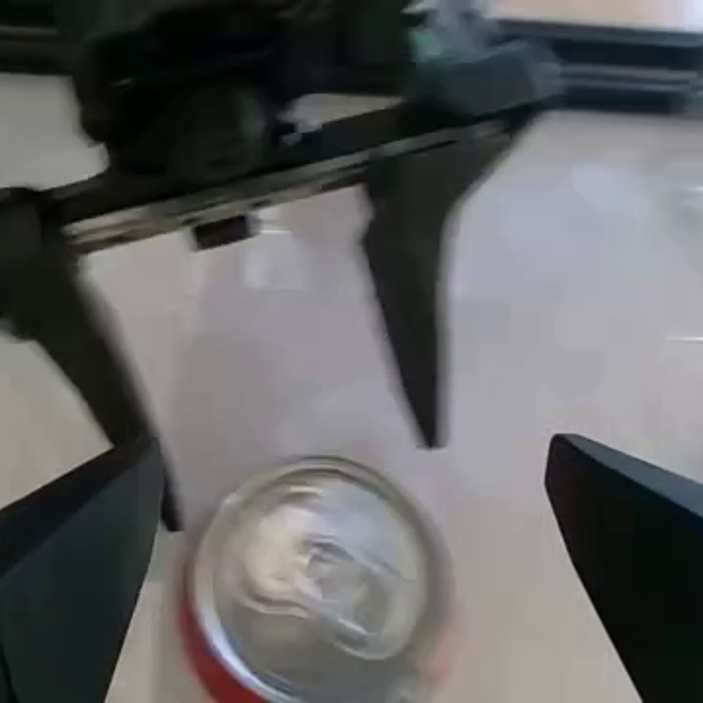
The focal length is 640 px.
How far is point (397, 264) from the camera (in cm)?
17.4
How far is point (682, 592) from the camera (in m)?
0.074
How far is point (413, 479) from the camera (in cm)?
27.8
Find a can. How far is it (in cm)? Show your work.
Position in the image: (315, 608)
Edge pixels: (184, 579), (450, 579)
Apparent span = 450 - 184 = 266 px
Physical span ~ 10.6 cm
Depth = focal length * physical span / apparent span = 640 * 10.6 / 266 = 25.5 cm
